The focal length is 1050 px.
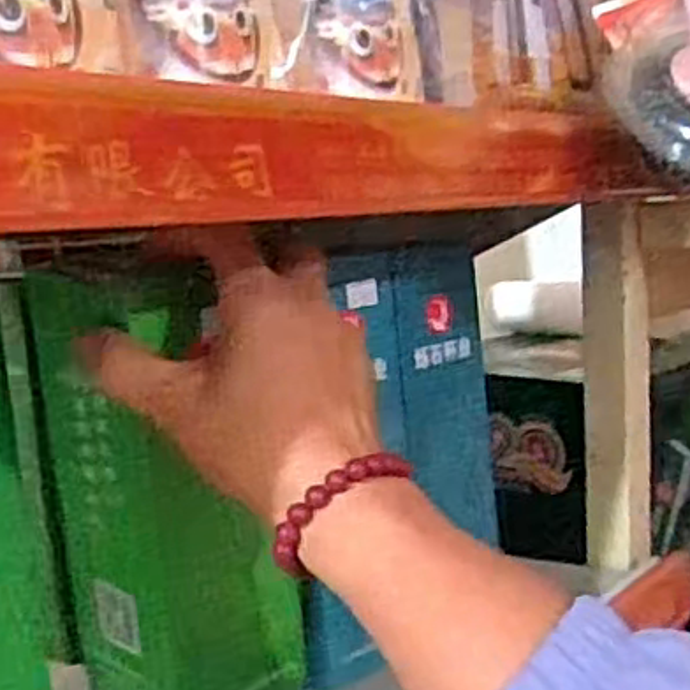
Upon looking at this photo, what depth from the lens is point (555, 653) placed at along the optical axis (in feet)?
0.982

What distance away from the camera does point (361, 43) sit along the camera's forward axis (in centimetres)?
38.5

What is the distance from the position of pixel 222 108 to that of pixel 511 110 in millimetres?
210

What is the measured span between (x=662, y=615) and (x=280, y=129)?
40.8 cm

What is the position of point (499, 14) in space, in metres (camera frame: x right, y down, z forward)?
(0.071, -0.150, 0.477)

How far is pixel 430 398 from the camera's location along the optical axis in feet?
1.847

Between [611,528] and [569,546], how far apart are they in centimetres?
7.9

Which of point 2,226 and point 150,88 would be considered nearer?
point 2,226

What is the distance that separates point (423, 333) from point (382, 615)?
247 mm

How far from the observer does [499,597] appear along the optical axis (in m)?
0.321

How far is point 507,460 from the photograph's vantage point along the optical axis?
29.70 inches

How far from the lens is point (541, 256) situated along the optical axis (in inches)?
42.75

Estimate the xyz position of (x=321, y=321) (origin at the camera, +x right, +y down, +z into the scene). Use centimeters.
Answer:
(-0.8, -0.9, 38.6)

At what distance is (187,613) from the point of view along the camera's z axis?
45.3 cm

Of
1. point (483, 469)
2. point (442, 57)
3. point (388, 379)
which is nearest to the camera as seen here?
point (442, 57)

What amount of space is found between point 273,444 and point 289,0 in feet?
0.513

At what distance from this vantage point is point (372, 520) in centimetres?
34.3

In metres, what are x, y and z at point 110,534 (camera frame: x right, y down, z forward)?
(-0.099, 0.081, 0.458)

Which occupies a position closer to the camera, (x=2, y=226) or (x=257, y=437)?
(x=2, y=226)

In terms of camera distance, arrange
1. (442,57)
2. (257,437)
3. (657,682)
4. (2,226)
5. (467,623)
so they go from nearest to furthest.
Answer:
(2,226), (657,682), (467,623), (257,437), (442,57)

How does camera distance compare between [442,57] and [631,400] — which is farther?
[631,400]

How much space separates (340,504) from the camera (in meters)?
0.350

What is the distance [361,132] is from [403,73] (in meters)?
0.046
